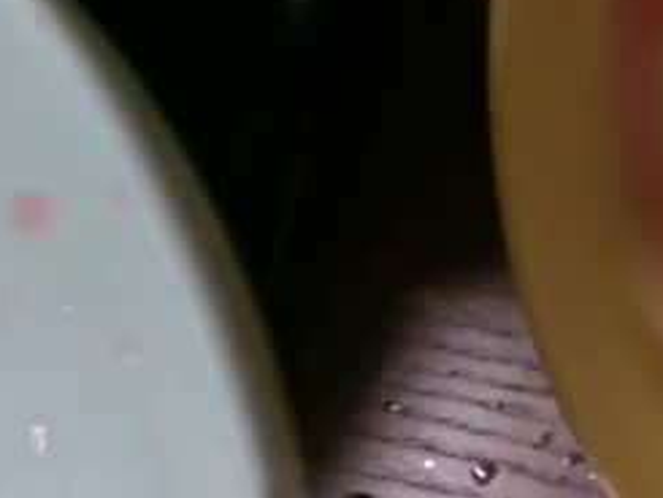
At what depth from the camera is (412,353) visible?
117 mm

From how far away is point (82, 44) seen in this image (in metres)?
0.104

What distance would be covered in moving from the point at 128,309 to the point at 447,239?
0.041 meters

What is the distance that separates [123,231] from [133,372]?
18 mm

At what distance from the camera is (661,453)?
0.106m

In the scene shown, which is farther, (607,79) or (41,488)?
(41,488)

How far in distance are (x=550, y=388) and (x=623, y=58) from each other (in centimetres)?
4.2

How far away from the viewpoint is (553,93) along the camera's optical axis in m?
0.097

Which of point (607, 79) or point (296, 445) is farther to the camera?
point (296, 445)

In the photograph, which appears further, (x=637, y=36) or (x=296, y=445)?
(x=296, y=445)

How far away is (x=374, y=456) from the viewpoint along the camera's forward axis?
12.4cm

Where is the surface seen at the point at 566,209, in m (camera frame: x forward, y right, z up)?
(0.101, 0.027, 0.004)

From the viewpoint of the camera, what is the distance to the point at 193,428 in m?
0.110

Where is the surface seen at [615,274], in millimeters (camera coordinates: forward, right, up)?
(104, 33, -3)

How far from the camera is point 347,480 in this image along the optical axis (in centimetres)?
12.6

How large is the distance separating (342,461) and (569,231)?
4.7cm

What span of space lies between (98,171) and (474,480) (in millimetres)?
65

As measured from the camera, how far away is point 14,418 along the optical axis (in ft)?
0.396

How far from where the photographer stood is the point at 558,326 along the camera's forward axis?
0.339 ft

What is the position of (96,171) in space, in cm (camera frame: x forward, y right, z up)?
(10.6, -2.9, 0.9)

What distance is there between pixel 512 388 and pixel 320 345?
0.085 ft
